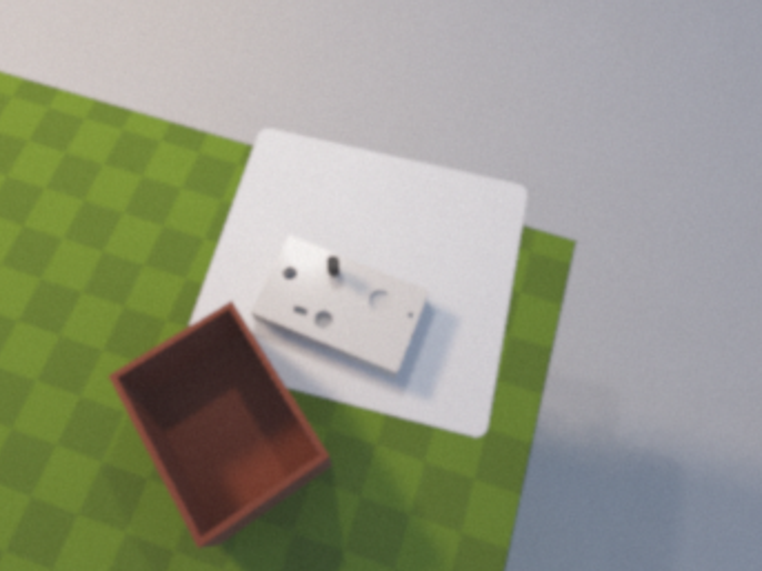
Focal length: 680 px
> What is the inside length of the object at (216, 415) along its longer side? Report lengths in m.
0.181 metres
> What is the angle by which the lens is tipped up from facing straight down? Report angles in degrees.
19°
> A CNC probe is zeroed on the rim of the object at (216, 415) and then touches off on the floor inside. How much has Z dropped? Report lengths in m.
0.101 metres
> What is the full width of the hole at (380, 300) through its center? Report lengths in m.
0.028 metres
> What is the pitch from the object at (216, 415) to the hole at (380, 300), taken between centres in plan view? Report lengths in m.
0.224 metres
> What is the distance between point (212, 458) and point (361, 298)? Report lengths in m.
0.248 metres
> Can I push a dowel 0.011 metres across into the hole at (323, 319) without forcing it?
Yes
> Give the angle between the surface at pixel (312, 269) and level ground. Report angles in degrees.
0°
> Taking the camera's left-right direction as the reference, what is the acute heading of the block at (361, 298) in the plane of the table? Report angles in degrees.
22°
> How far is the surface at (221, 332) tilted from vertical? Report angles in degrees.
1°
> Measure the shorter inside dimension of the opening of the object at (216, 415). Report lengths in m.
0.134 metres
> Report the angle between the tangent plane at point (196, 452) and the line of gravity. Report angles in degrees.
90°
